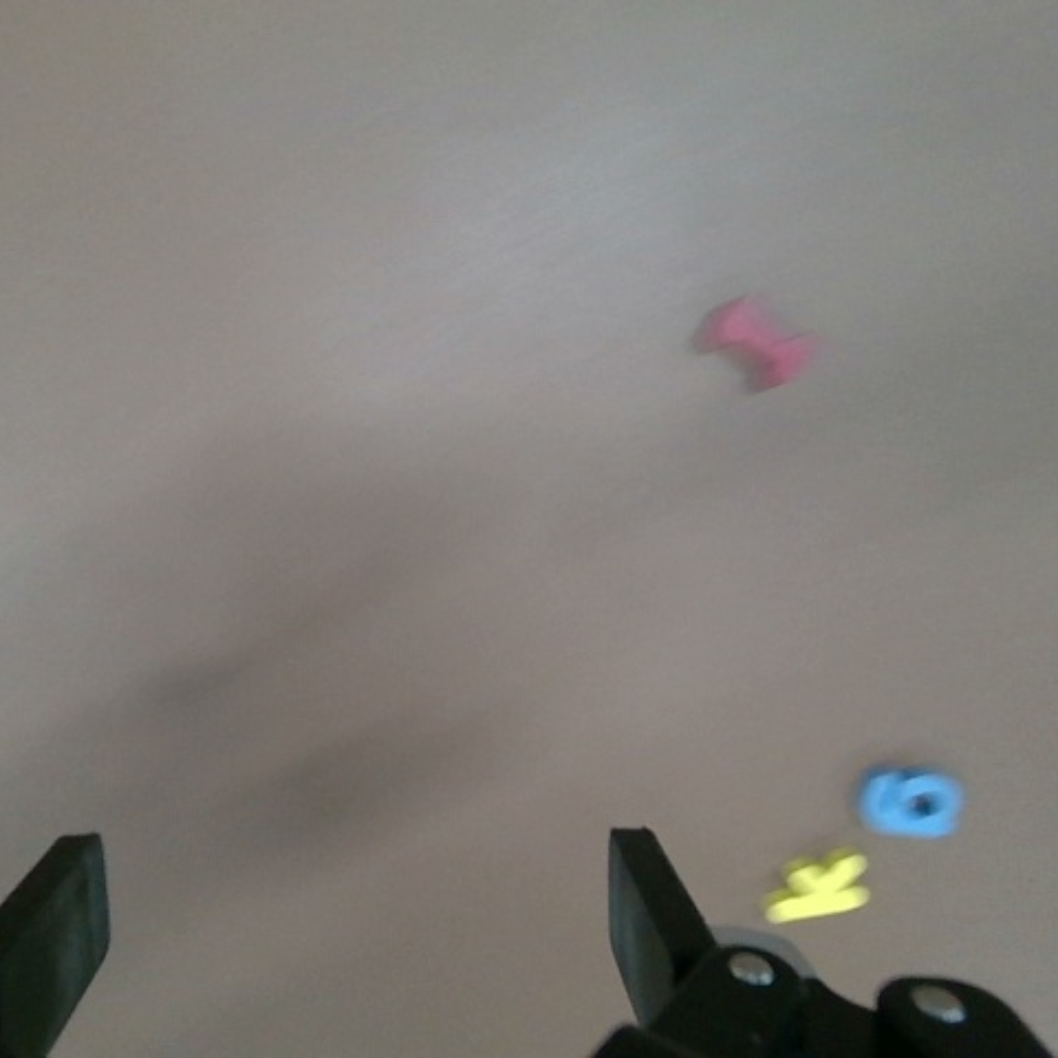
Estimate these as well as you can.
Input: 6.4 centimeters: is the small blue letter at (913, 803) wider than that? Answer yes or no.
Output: No.
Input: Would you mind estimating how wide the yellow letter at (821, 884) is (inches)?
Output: 0.9 inches.
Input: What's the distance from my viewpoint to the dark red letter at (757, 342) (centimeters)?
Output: 29.2 centimeters.
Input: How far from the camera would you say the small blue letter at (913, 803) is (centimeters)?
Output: 32.1 centimeters.
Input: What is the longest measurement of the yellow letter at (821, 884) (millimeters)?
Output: 40 millimeters.
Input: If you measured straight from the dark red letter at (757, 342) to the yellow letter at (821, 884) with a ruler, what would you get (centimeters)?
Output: 20.5 centimeters.
